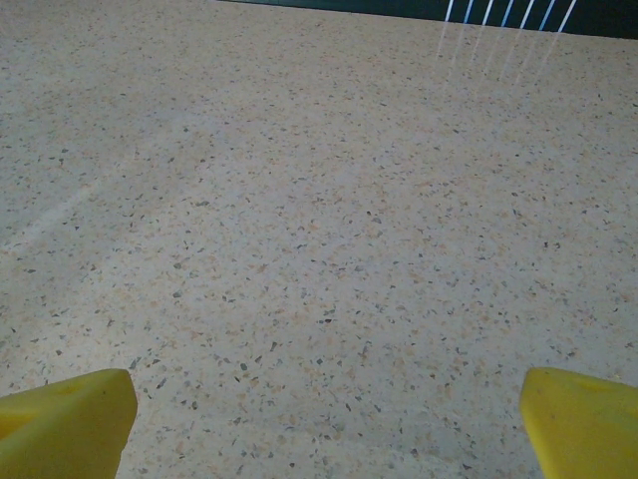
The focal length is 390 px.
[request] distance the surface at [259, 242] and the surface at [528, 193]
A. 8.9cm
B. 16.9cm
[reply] B
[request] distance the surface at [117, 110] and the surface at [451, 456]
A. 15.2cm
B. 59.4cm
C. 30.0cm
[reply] C
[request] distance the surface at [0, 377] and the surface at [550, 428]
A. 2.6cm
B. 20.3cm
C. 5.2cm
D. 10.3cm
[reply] B
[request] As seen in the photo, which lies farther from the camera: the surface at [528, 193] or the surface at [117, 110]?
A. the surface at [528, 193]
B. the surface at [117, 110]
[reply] B
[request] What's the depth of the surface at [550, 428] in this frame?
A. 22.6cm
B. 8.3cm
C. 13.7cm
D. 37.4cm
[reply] B
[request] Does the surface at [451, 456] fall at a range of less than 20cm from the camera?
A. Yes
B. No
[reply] A
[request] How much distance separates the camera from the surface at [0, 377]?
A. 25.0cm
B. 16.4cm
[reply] B
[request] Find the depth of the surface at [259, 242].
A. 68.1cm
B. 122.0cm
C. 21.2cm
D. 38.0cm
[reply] C
